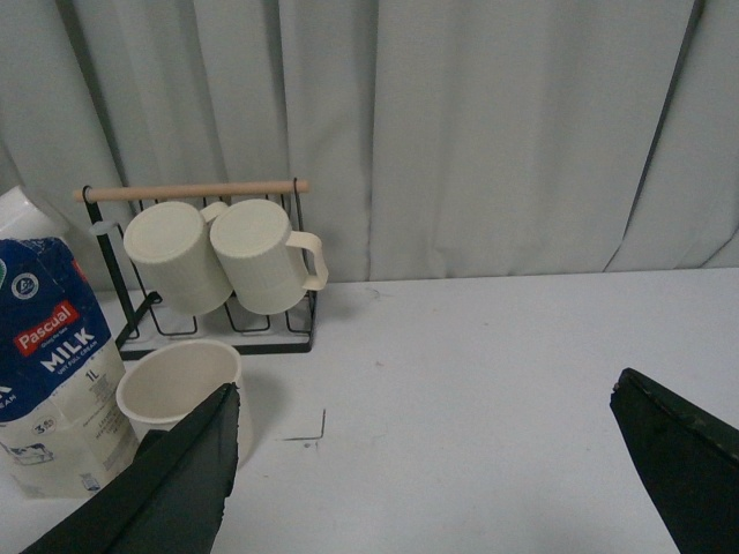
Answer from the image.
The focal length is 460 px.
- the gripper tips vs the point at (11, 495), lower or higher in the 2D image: higher
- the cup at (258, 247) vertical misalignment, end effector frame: down by 111 mm
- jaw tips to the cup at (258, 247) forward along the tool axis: 299 mm
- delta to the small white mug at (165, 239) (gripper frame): left by 196 mm, down by 106 mm and forward by 306 mm
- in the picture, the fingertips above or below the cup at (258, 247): below
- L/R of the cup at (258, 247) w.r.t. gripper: left
